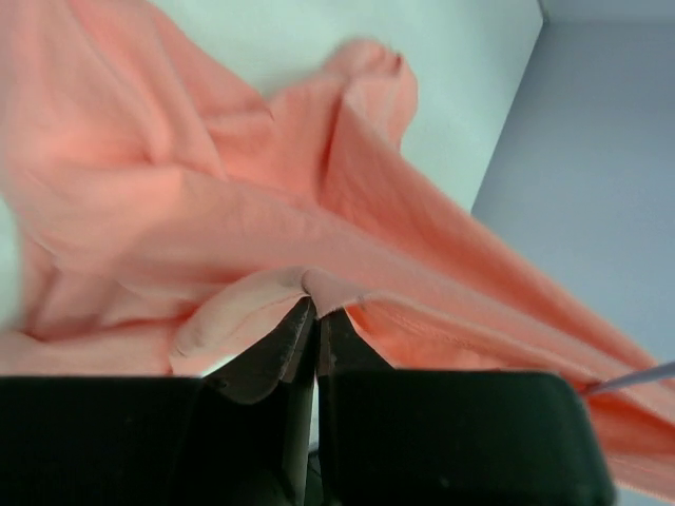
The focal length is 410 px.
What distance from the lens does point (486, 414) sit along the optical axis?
1.23 inches

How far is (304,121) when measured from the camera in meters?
0.32

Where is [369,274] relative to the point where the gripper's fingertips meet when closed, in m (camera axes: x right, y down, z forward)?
(0.026, -0.008, 0.089)

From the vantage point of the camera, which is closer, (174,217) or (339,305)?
(339,305)

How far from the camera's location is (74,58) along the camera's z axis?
19.7 cm

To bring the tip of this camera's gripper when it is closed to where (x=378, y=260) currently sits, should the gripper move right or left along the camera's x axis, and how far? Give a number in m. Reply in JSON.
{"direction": "right", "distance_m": 0.032}

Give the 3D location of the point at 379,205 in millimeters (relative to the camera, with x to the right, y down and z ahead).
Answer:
(33, -39, 297)

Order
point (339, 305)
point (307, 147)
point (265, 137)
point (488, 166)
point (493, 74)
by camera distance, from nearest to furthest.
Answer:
1. point (339, 305)
2. point (265, 137)
3. point (307, 147)
4. point (493, 74)
5. point (488, 166)

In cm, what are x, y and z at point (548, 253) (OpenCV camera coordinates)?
(34.7, -0.9, 66.0)

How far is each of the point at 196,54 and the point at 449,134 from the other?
1.259ft

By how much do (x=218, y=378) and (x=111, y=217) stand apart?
0.19 metres

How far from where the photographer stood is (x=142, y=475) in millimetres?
34

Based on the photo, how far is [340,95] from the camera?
0.34 m

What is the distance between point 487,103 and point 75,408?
669 millimetres

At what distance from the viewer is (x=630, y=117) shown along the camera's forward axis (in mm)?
618

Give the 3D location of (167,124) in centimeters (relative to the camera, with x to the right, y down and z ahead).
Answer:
(-9.6, -7.8, 23.8)

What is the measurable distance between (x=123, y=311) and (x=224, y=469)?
0.783ft

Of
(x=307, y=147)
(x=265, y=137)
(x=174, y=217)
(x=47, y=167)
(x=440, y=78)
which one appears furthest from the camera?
(x=440, y=78)

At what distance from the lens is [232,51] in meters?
0.28

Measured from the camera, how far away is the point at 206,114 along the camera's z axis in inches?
10.32

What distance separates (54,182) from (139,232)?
2.04 inches

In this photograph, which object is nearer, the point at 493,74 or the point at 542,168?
the point at 493,74

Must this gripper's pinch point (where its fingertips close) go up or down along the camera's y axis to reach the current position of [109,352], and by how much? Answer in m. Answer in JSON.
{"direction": "down", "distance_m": 0.042}

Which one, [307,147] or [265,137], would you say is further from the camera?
[307,147]

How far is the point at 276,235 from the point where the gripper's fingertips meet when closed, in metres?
0.12

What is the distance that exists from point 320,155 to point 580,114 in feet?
1.77

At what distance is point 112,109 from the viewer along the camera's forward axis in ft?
0.71
